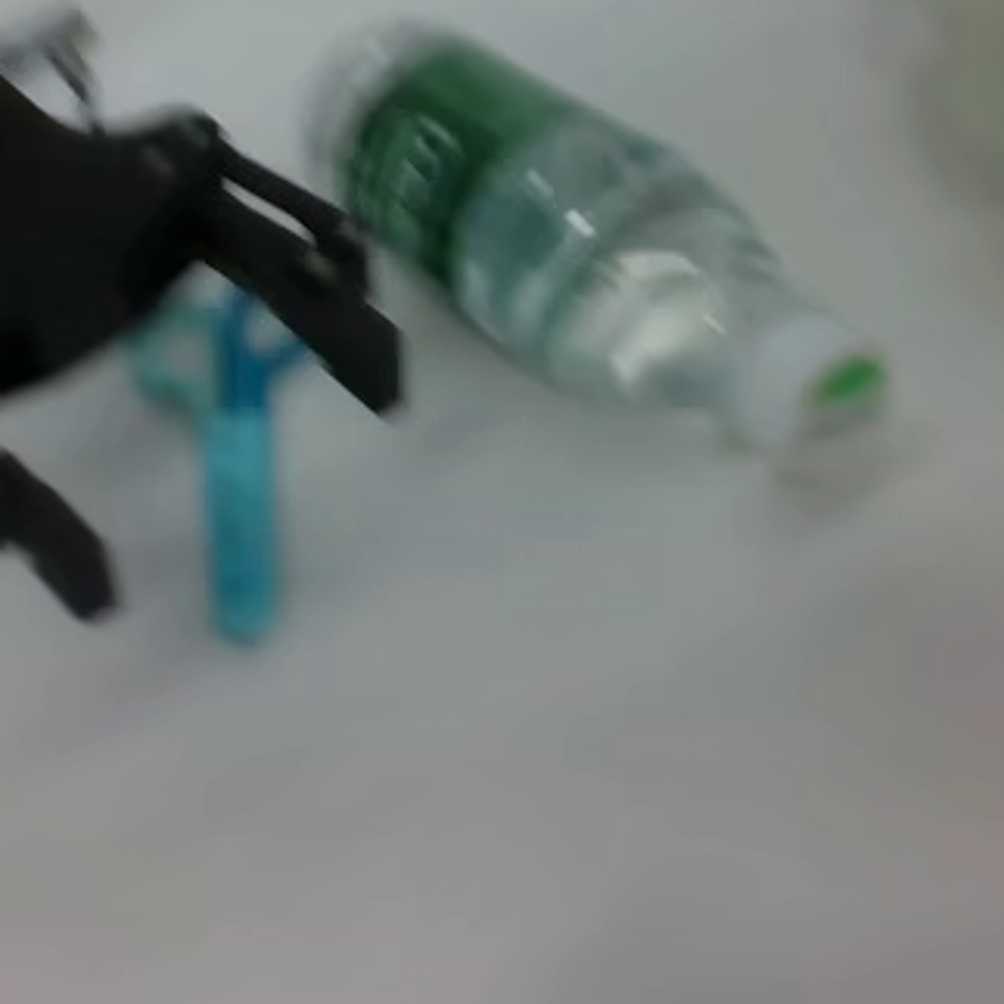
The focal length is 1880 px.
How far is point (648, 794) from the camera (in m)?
0.367
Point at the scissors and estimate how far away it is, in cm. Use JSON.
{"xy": [234, 520], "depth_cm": 44.8}
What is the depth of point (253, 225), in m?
0.384
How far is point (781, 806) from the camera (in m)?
0.356
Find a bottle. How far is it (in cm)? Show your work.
Pixel: (592, 244)
Edge pixels: (524, 369), (660, 143)
Apparent size = √((660 − 524)² + (369 − 143)²) = 264 px
Actual size ≈ 6.1 cm
Depth = focal length × actual size / apparent size = 1880 × 6.1 / 264 = 43.4 cm
